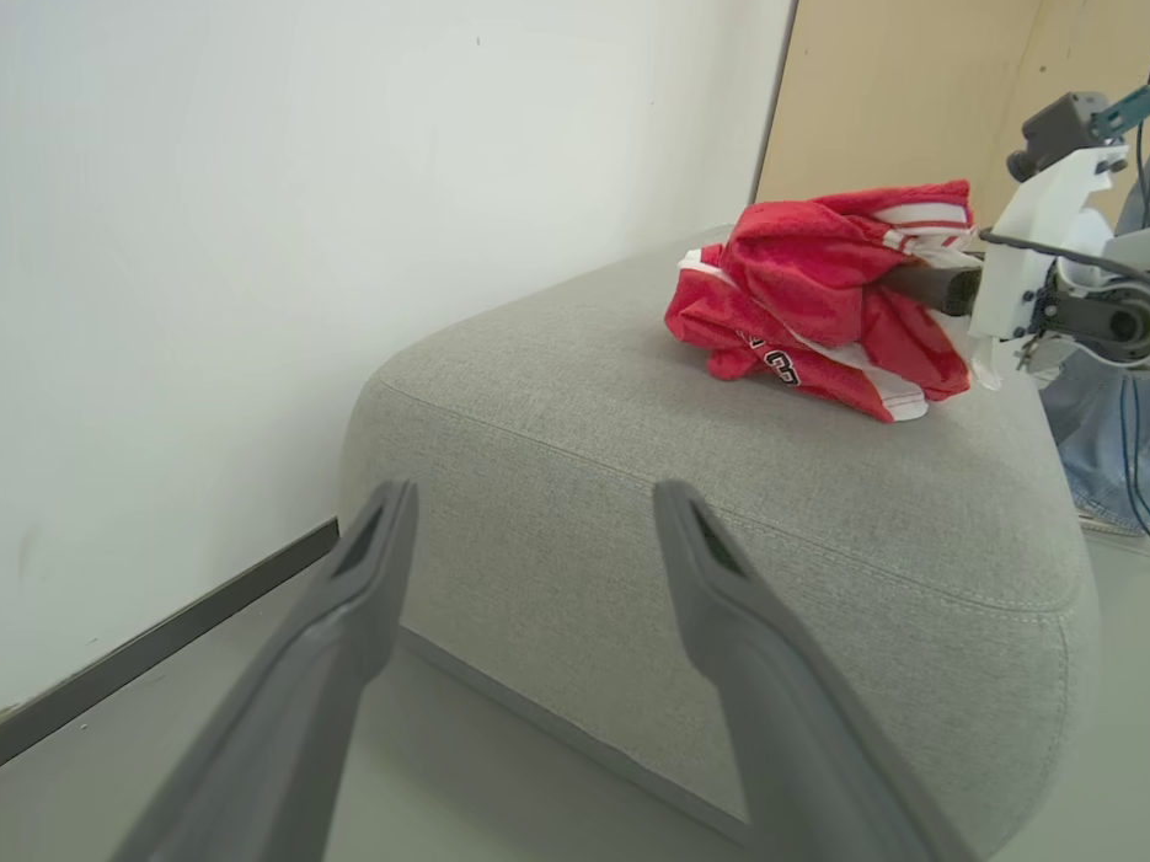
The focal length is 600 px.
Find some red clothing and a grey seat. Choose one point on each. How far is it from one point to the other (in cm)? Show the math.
Red clothing: pixel (807, 283), depth ≈ 40.0 cm
Grey seat: pixel (745, 480), depth ≈ 38.3 cm
Difference across the image ≈ 13.8 cm
Depth difference = 40.0 - 38.3 = 1.7 cm
Total distance = √(difference across the image² + depth difference²) = √(13.8² + 1.7²) = 13.9 cm
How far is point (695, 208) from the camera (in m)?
1.510
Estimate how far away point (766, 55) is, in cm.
151.1
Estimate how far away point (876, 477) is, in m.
0.375
